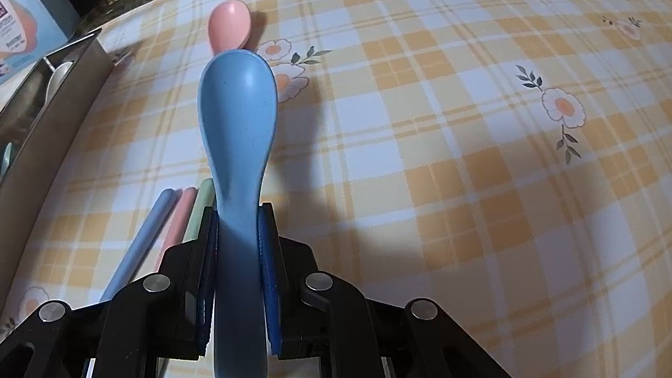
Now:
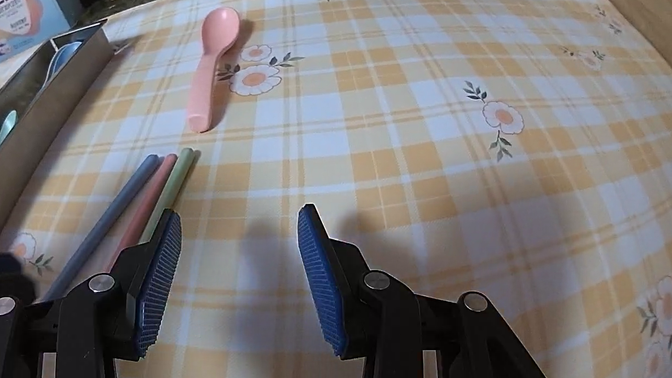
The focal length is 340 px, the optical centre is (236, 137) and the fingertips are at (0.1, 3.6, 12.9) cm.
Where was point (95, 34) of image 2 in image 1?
[90, 47]
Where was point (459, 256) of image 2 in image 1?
[538, 289]
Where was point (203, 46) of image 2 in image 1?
[212, 48]
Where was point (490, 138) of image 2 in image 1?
[555, 136]
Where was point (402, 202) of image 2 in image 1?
[471, 226]
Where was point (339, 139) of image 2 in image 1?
[389, 151]
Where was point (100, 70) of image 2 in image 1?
[100, 87]
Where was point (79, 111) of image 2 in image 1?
[81, 138]
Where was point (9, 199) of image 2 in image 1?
[14, 248]
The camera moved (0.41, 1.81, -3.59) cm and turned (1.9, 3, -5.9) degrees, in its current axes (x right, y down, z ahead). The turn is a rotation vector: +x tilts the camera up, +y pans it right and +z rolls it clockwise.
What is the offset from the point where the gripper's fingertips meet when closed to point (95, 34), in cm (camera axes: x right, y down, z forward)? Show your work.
In image 1: (90, 47)
Lens distortion: too large to triangulate
Depth by eye ≈ 30.9 cm
Right of the camera ≈ -14.2 cm
Down from the camera ≈ -10.4 cm
Offset = (right, down, depth) - fingertips = (-14.2, -10.4, 30.9) - (0.1, 3.6, 12.9) = (-14.3, -14.0, 18.0) cm
Between the fingers? no
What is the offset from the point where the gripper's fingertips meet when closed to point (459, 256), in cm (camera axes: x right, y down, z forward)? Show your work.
In image 1: (538, 289)
Lens distortion: too large to triangulate
Depth by eye ≈ 11.8 cm
Right of the camera ≈ 9.7 cm
Down from the camera ≈ 5.2 cm
Offset = (right, down, depth) - fingertips = (9.7, 5.2, 11.8) - (0.1, 3.6, 12.9) = (9.6, 1.6, -1.1) cm
Between the fingers? no
